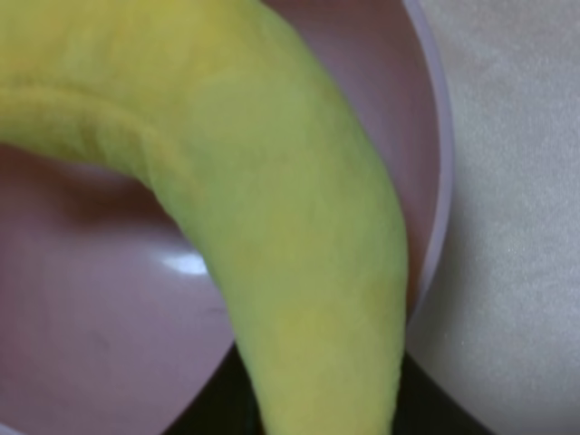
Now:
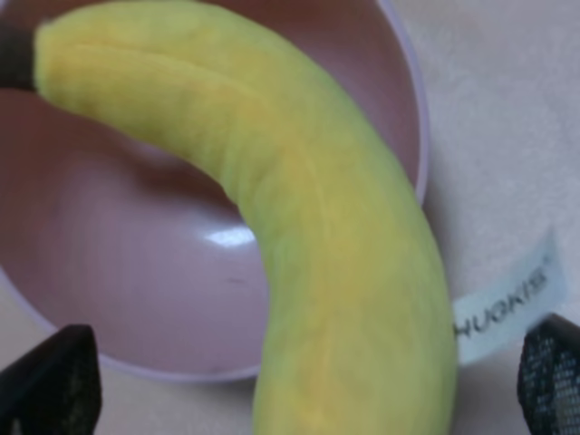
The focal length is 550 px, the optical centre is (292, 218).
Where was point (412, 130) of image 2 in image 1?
[435, 146]
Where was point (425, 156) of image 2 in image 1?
[453, 184]
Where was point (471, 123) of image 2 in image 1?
[502, 117]
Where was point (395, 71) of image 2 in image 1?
[413, 63]
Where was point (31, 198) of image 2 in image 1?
out of view
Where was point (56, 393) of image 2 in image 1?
on the gripper
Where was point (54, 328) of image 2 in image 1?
out of view
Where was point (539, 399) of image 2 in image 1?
on the gripper
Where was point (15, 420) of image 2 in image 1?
on the gripper
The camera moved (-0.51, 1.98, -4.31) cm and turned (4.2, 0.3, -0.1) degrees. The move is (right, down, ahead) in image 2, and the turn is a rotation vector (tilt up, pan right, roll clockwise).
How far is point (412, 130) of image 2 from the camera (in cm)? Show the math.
Same point in image 1: (435, 146)
Lens distortion: small
Corrected for the turn = (435, 146) rotated by (-4.2, -0.3, 0.1) degrees = (431, 187)
Shift in y = 187 - 130 = 57 px
Pixels from centre = 187 - 218 = -31 px
Depth = (focal length * move down - pixels from centre * move ahead) / shift = (550 * 1.98 - (-31) * (-4.31)) / 57 = (1089 - 133.61) / 57 = 955.39 / 57 = 16.8 cm
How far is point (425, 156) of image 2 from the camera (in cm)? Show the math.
Same point in image 1: (453, 184)
Lens distortion: small
Corrected for the turn = (453, 184) rotated by (-4.2, -0.3, 0.1) degrees = (450, 225)
Shift in y = 225 - 156 = 69 px
Pixels from centre = 225 - 218 = 7 px
Depth = (focal length * move down - pixels from centre * move ahead) / shift = (550 * 1.98 - 7 * (-4.31)) / 69 = (1089 - (-30.17)) / 69 = 1119.17 / 69 = 16.2 cm
